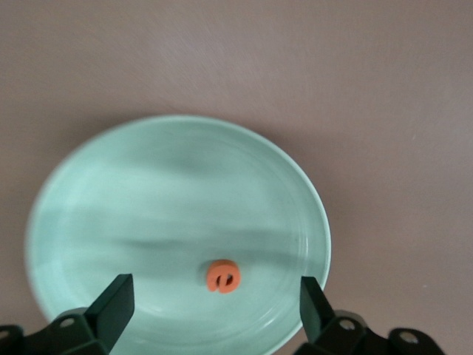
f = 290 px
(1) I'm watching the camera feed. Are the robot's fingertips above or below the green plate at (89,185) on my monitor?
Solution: below
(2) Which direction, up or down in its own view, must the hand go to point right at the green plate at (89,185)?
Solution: up
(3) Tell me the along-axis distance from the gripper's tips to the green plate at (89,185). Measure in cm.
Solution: 2.5 cm
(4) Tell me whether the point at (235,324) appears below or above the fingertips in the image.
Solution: below
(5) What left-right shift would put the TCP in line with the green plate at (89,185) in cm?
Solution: 8.4 cm left
